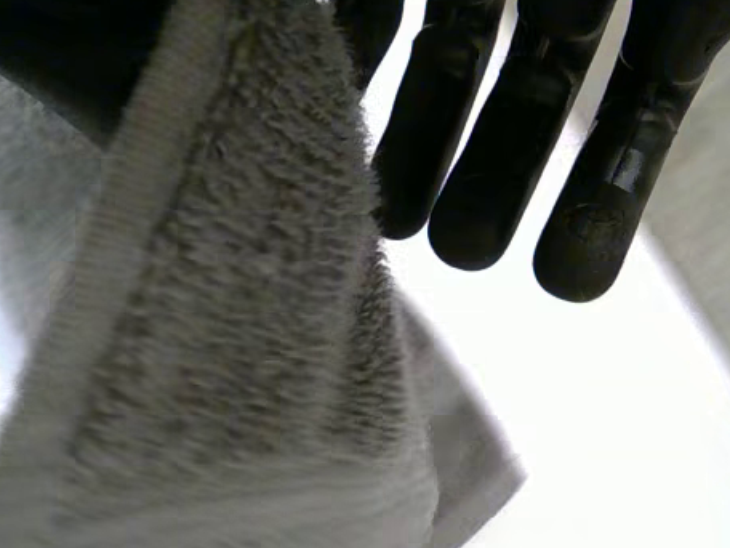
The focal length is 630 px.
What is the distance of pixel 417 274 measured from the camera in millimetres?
460

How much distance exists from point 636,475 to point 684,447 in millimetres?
88

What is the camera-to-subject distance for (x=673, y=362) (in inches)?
23.52

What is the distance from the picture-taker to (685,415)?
560 mm

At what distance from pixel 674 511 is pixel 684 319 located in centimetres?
24.6

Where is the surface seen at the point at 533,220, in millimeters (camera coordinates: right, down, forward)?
(157, -50, 586)

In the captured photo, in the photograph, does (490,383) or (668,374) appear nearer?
(490,383)

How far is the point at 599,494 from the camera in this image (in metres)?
0.439

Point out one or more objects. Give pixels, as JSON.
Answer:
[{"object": "towel", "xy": [239, 385]}]

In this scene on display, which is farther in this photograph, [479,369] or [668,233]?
[668,233]

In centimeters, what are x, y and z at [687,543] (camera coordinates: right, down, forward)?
(24.4, 20.4, 46.7)

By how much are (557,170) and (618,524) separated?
0.381 meters

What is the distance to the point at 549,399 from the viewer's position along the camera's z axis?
0.465m

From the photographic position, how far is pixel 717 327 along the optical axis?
67.6 cm

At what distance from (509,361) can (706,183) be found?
0.373m

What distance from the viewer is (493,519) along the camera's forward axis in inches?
14.82

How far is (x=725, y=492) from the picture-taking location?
0.531 meters
